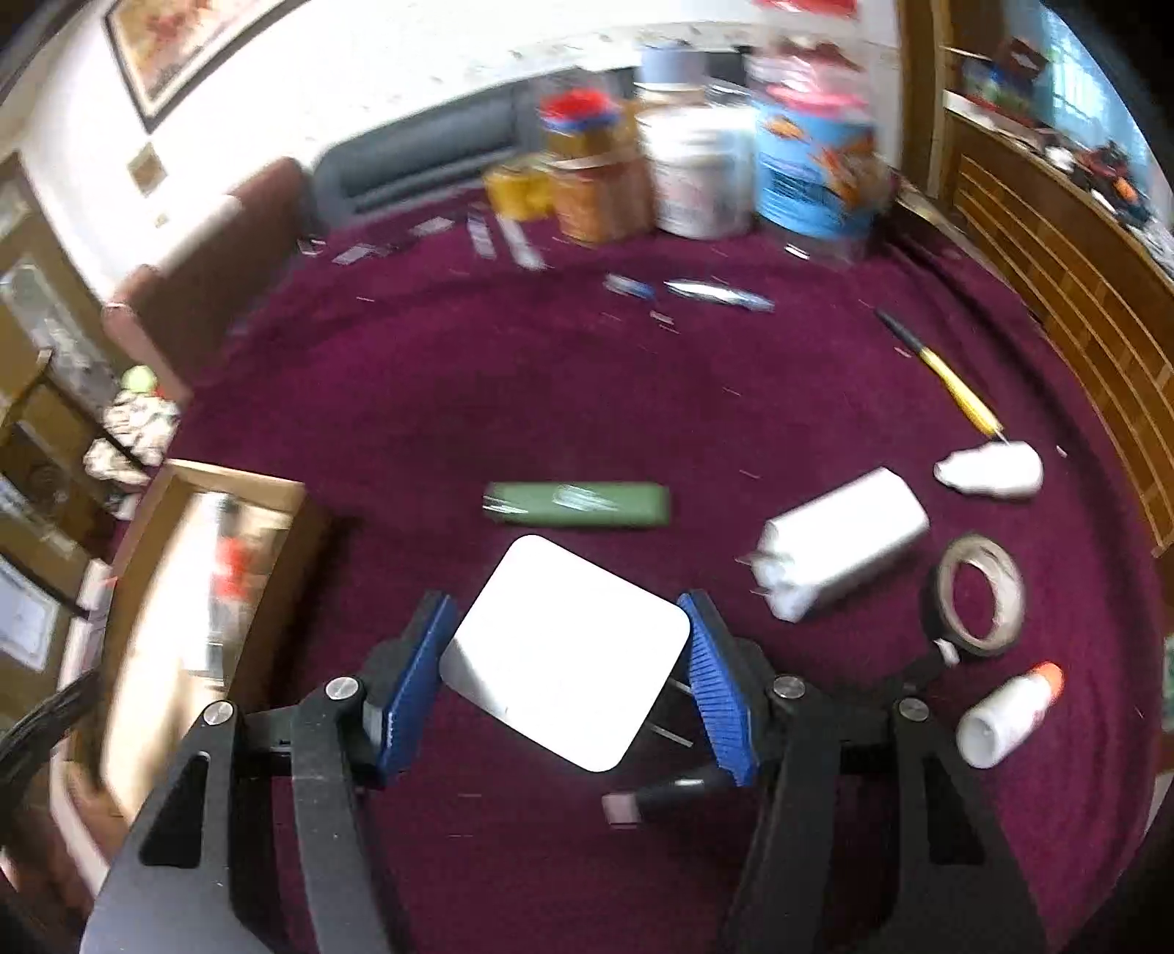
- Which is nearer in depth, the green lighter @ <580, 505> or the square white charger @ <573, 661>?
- the square white charger
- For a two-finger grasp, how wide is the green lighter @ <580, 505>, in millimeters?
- 21 millimeters
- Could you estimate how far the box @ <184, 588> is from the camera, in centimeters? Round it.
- 24 centimeters
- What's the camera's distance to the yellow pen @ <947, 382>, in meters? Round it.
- 0.20 meters
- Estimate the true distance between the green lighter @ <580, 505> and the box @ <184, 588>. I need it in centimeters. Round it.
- 30 centimeters
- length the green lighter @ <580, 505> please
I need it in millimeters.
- 89 millimeters
